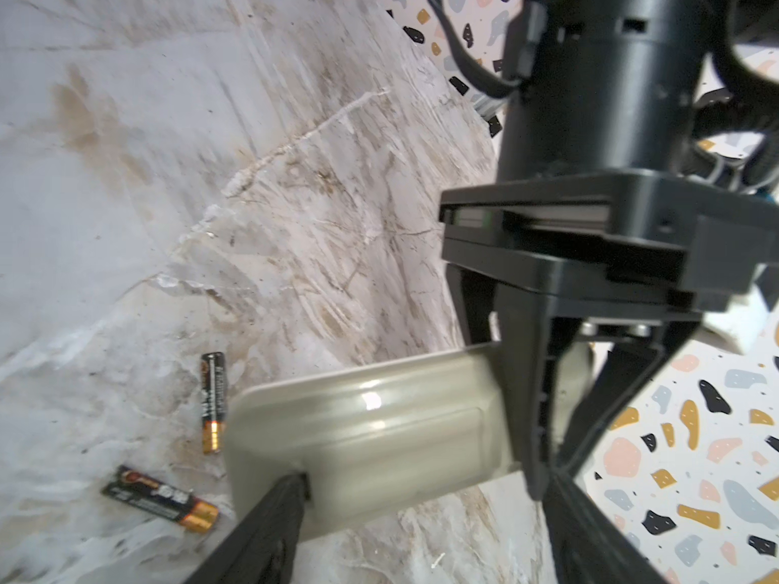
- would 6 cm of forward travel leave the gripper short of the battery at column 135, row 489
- No
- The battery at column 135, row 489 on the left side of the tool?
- Yes
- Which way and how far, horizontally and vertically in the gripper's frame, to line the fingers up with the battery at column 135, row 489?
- 11.1 cm to the left and 3.4 cm down
